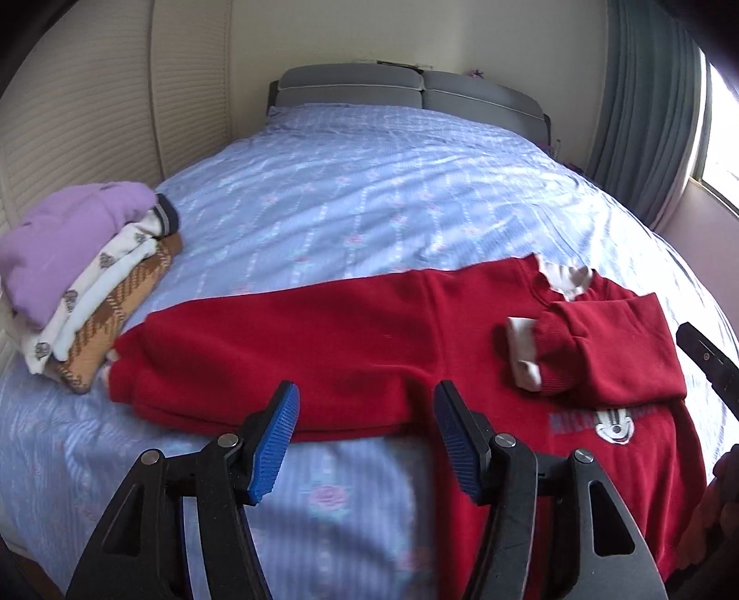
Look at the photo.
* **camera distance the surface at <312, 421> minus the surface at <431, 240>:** -0.159 metres
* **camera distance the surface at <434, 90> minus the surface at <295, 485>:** 1.170 metres
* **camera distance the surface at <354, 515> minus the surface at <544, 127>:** -1.198 metres
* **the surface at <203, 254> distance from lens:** 0.305 metres
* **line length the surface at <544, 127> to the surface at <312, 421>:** 2.176 metres
